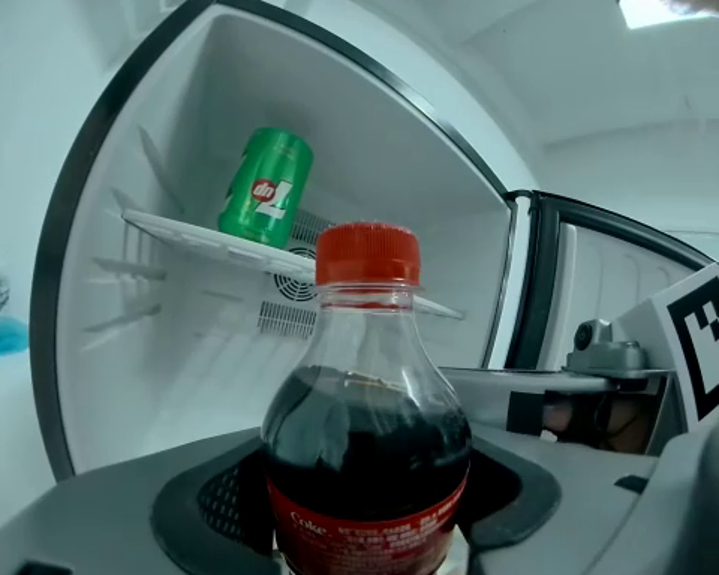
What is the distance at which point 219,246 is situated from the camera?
0.163 m

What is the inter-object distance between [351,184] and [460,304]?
0.229 m

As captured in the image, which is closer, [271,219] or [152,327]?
[271,219]

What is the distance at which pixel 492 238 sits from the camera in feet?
0.923

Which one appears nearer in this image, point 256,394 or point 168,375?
point 168,375

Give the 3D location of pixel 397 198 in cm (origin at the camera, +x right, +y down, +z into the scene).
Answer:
(5.6, -13.2, 32.4)

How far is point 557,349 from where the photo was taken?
200mm

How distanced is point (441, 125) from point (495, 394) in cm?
23.2

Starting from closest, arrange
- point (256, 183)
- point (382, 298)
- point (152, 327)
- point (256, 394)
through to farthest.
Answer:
point (382, 298) < point (256, 183) < point (152, 327) < point (256, 394)

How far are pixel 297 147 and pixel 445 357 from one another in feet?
0.990

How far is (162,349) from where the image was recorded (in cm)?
23.7

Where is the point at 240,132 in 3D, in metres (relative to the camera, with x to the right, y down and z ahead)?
(-0.136, -0.182, 0.222)

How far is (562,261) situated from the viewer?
0.710 feet

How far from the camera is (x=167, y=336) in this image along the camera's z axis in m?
0.242

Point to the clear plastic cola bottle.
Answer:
[366, 451]

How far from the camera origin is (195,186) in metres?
0.237

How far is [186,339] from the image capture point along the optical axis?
10.18 inches

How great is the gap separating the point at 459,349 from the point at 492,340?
45 millimetres
